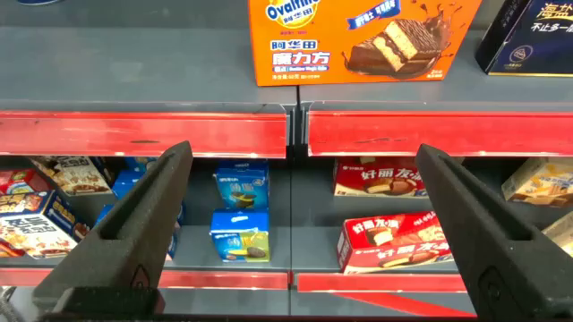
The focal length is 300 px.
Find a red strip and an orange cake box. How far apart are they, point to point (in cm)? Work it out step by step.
Red strip: at (143, 134), depth ~ 25.9 cm
Orange cake box: at (358, 40), depth ~ 24.0 cm
Gap in the image plane ~ 19.9 cm
Depth gap = 25.9 - 24.0 = 1.9 cm
Straight-line distance = sqrt(gap in the image plane**2 + depth gap**2) = sqrt(19.9**2 + 1.9**2) = 20.0 cm
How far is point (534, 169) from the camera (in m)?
0.590
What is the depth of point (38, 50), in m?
0.312
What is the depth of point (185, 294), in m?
0.592
